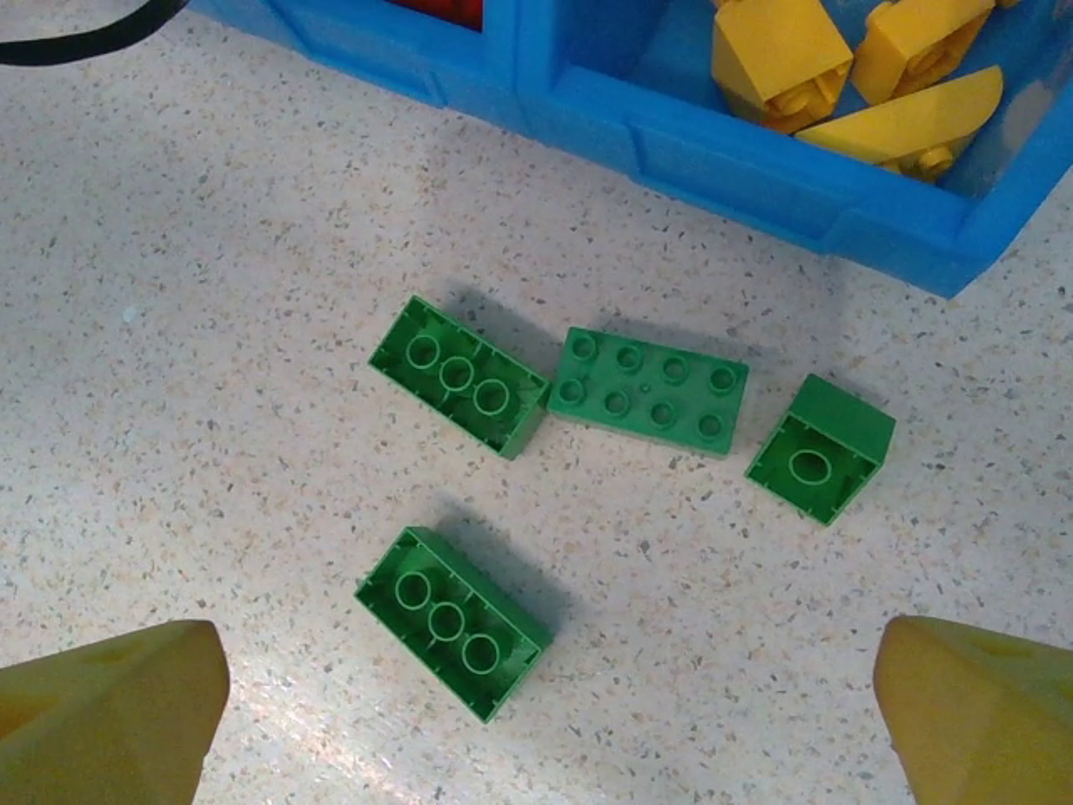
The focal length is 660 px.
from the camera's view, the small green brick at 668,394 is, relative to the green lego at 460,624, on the right.
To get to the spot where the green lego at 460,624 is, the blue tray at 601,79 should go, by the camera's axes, 5 cm left, 18 cm down and 2 cm forward.
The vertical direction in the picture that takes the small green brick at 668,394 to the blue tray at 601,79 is up.
